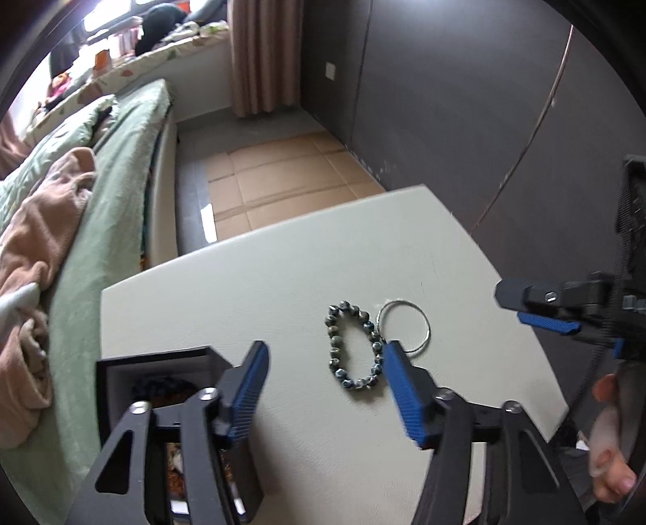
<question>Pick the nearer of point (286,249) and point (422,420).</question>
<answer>point (422,420)</answer>
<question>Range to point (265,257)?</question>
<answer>23.8 cm</answer>
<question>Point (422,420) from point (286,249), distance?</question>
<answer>20.4 cm</answer>
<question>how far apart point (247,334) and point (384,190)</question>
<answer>92.4 cm</answer>
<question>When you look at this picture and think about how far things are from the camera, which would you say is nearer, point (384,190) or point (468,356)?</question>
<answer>point (468,356)</answer>
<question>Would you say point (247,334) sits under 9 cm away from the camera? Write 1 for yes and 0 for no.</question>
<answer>0</answer>
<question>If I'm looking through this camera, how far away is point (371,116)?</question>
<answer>83.2 cm</answer>
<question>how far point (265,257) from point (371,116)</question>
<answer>90.7 cm</answer>
